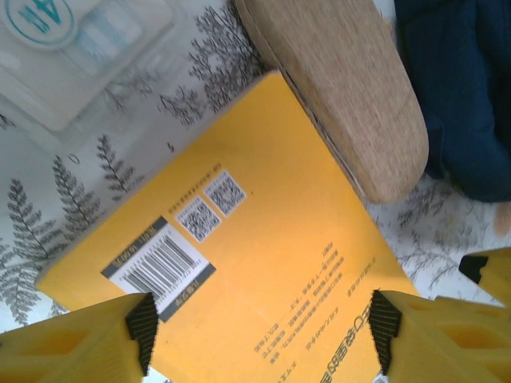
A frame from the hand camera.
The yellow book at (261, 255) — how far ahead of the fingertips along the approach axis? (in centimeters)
roughly 6.2 cm

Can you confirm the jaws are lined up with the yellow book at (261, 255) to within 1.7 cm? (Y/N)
N

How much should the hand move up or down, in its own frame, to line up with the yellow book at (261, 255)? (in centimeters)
2.9 cm down

